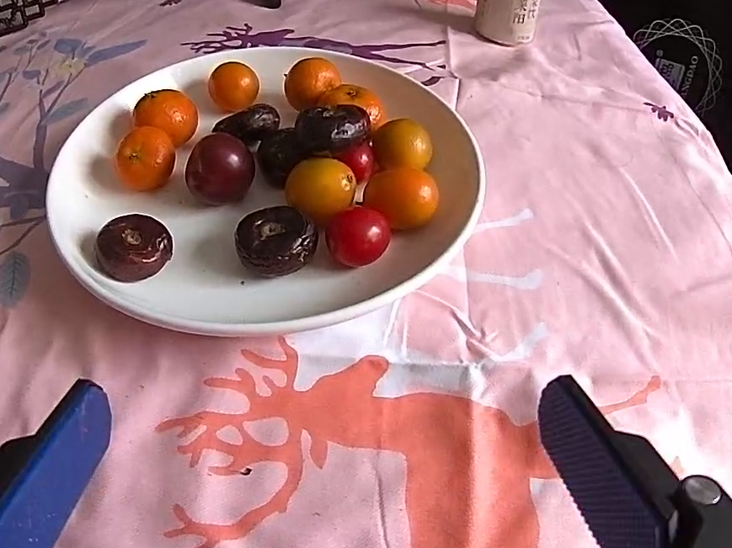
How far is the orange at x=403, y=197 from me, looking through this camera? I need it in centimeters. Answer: 26.5 centimeters
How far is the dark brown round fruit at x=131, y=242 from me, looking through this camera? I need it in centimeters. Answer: 24.9 centimeters
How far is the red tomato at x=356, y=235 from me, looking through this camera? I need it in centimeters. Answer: 25.2 centimeters
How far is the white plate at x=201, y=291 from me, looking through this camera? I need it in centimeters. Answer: 25.5 centimeters
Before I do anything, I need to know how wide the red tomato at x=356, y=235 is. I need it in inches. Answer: 1.2 inches
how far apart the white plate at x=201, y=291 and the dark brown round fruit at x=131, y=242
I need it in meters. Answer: 0.043 meters
